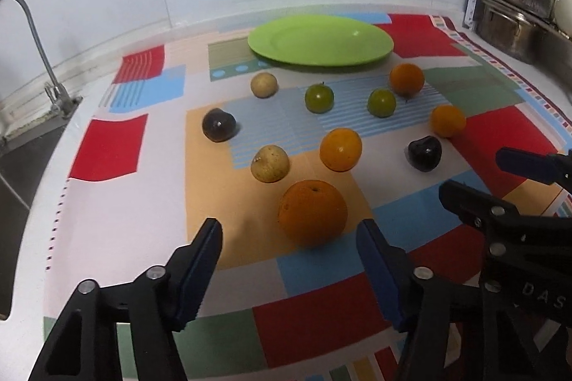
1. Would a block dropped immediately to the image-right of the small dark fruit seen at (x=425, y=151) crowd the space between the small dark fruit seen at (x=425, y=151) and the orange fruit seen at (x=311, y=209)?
no
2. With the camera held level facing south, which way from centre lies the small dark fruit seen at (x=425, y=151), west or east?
west
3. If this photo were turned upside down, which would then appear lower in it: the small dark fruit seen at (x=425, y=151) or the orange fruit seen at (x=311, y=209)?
the small dark fruit
